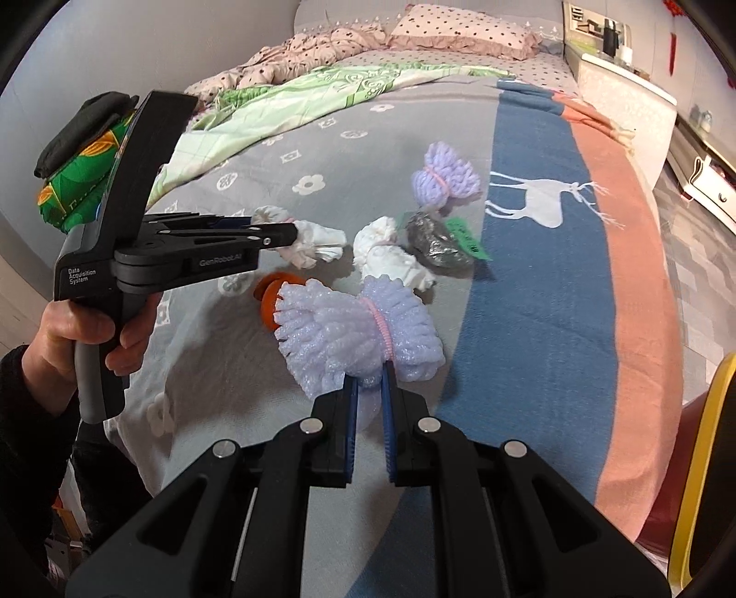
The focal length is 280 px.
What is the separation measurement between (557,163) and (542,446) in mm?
321

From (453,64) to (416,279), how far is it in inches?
45.58

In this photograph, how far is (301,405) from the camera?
18.6 centimetres

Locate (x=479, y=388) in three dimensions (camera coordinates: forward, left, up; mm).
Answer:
(167, -71, -57)

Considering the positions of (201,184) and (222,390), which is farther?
(201,184)

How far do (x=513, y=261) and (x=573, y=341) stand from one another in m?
0.084

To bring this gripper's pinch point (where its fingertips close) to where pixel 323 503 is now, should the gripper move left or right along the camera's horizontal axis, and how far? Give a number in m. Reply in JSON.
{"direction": "left", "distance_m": 0.030}

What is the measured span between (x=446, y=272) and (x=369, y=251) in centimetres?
6.5

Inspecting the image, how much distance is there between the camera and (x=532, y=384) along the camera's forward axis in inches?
6.23

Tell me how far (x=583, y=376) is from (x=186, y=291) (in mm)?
385

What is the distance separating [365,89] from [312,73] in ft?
0.956

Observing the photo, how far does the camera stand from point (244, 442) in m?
0.176

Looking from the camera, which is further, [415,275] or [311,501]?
[415,275]

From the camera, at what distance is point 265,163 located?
423mm

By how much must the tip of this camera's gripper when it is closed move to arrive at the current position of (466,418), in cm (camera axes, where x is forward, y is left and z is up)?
(2.8, -5.9, -3.7)

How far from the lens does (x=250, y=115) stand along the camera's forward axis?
0.582 m

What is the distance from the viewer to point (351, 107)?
0.501 meters

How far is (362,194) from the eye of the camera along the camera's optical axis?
0.314m

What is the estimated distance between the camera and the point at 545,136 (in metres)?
0.309

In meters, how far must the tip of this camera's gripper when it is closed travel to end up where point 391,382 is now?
0.026

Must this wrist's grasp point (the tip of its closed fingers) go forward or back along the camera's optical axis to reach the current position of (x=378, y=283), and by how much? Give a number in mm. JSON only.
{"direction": "forward", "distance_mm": 24}

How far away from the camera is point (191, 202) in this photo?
0.405 m

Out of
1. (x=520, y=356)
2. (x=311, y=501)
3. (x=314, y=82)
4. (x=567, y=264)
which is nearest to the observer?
(x=311, y=501)

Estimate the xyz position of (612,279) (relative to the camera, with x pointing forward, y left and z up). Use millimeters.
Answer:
(181, -215, 17)

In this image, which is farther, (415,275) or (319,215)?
(319,215)

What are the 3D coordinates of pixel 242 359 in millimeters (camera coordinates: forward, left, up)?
(215, 106, -51)

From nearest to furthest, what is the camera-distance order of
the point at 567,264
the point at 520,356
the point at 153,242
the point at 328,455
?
1. the point at 328,455
2. the point at 153,242
3. the point at 520,356
4. the point at 567,264
